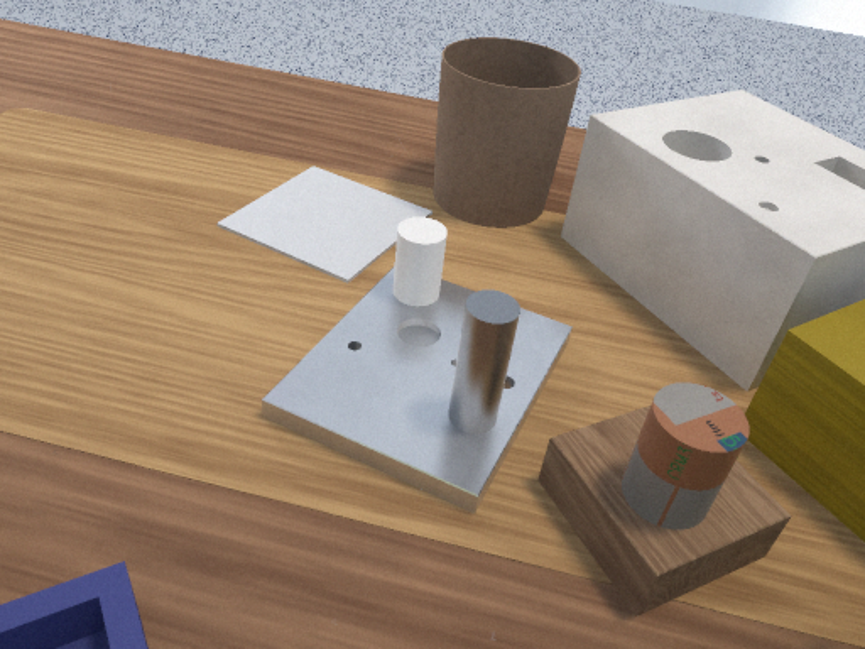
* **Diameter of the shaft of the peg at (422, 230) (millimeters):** 22
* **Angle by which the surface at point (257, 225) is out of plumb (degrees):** 90
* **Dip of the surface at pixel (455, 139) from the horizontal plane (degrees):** 87
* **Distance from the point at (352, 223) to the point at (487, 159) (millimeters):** 81
